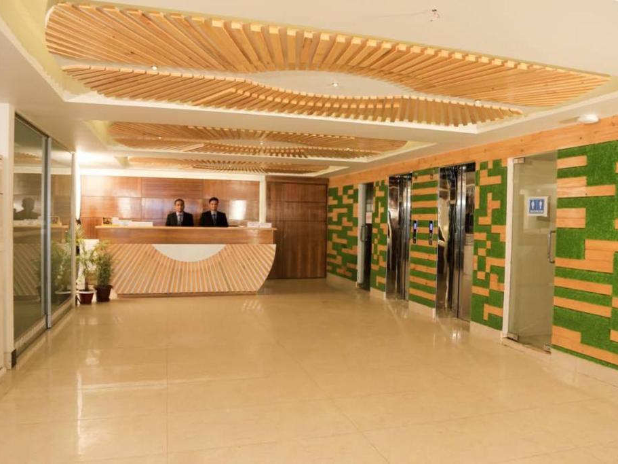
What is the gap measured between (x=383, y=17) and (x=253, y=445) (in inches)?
115

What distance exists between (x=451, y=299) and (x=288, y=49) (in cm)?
576

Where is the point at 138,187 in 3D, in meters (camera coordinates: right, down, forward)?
(-4.17, -1.10, 11.62)

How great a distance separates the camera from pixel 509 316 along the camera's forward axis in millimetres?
6326

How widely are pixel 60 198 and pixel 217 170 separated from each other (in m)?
4.62

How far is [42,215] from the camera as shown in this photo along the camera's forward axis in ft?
20.8

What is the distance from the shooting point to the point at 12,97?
179 inches

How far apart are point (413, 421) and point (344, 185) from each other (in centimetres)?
844

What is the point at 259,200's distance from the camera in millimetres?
12505

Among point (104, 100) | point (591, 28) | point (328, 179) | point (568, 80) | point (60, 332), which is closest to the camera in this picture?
point (591, 28)

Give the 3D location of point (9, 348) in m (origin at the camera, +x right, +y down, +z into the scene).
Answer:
(-3.07, 1.19, 4.86)

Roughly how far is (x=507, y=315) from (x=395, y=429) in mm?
3343

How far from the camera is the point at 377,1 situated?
2495 millimetres

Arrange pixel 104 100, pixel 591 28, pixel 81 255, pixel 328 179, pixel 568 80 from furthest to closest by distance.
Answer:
1. pixel 328 179
2. pixel 81 255
3. pixel 104 100
4. pixel 568 80
5. pixel 591 28

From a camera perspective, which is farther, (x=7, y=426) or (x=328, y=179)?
(x=328, y=179)

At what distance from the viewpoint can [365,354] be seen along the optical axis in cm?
567

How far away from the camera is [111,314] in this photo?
7.70 meters

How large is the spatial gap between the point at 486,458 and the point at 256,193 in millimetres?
9930

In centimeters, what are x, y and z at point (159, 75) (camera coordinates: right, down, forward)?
(-128, -133, 405)

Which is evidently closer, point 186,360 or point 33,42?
point 33,42

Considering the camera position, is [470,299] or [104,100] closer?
[104,100]

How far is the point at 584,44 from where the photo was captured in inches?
118

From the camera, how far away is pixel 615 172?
4768 mm
